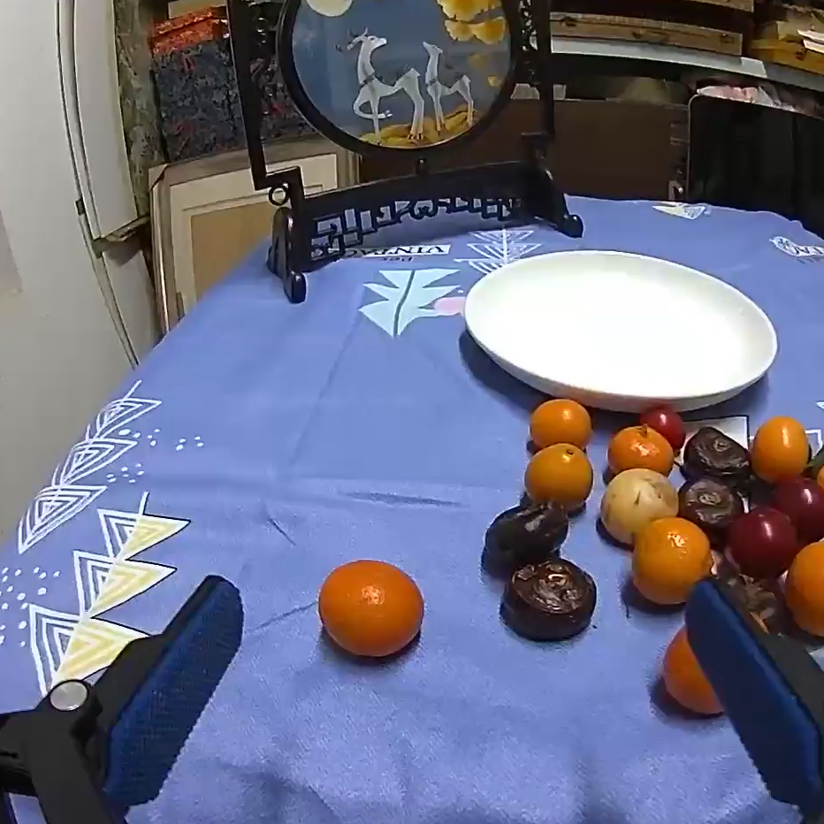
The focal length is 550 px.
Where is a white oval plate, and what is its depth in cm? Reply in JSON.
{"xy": [600, 329], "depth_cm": 45.6}
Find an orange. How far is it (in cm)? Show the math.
Pixel: (370, 605)
Endpoints: (318, 608), (423, 608)
Span in pixels = 423 - 318 = 105 px
Actual span ~ 4.4 cm
Depth = focal length * actual span / span in pixels = 550 * 4.4 / 105 = 23.0 cm
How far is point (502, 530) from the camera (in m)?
0.252
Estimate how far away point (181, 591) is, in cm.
25.2
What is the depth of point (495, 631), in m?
0.236
